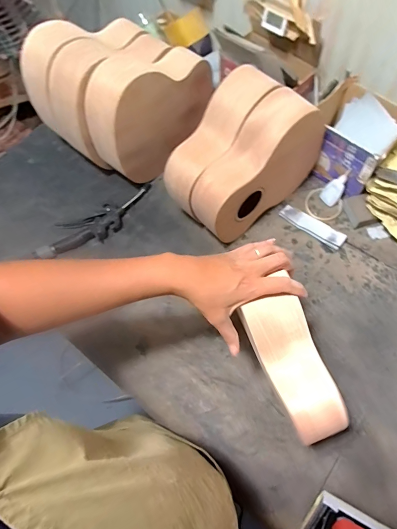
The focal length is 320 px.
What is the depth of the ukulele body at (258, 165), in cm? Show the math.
Endpoints: (312, 105), (212, 233)
Physical size ≈ 32.7 cm
Size in pixels = √((312 - 212)² + (233 - 105)²) = 162 px
Distance = focal length × physical size / size in pixels = 320 × 32.7 / 162 = 64.6 cm
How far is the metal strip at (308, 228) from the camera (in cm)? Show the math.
Endpoints: (280, 209), (343, 244)
Physical size ≈ 16.3 cm
Size in pixels = √((343 - 280)² + (244 - 209)²) = 72 px
Distance = focal length × physical size / size in pixels = 320 × 16.3 / 72 = 72.4 cm
